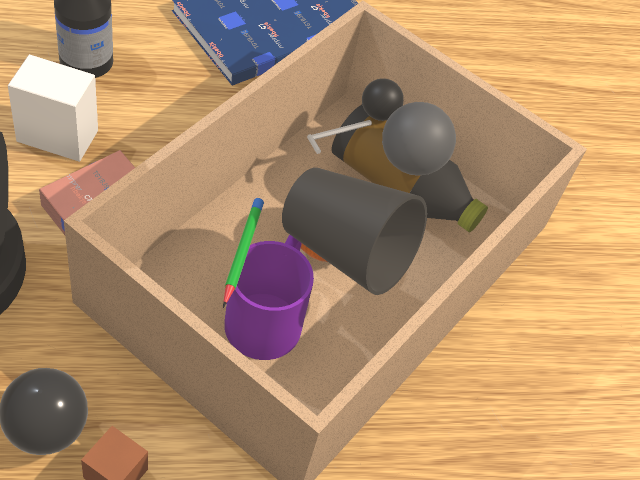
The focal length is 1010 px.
In this image, the depth of the cube at pixel (115, 458) is roughly 76.8 centimeters.
In camera coordinates, the bottle at pixel (380, 170) has a depth of 96.1 centimeters.
The spot at (333, 278) sits 93.1 centimeters from the camera.
In this image, the depth of the box at pixel (54, 107) is roughly 91.9 centimeters.
From where the picture was taken, the spot at (477, 194) is about 101.4 centimeters away.
